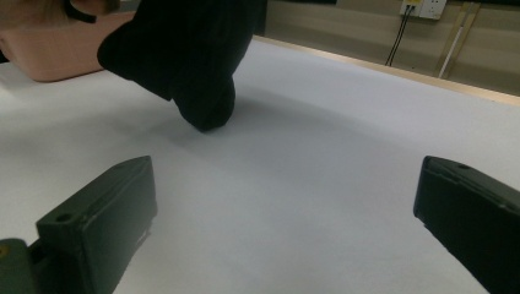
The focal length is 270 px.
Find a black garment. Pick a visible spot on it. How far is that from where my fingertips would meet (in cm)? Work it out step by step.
Where the fingertips would meet: pixel (280, 161), depth ≈ 11.2 cm
Black garment: pixel (175, 50), depth ≈ 21.8 cm
Ahead = object depth - fingertip depth = 21.8 - 11.2 = 10.6 cm
Right of the fingertips ≈ -7.7 cm
Down from the fingertips ≈ -8.5 cm
Straight-line distance = sqrt(ahead^2 + right^2 + down^2) = sqrt(10.6^2 + (-7.7)^2 + (-8.5)^2) = 15.6 cm
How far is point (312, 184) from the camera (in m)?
0.208
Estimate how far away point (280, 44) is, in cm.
59.8
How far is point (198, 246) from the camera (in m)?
0.162
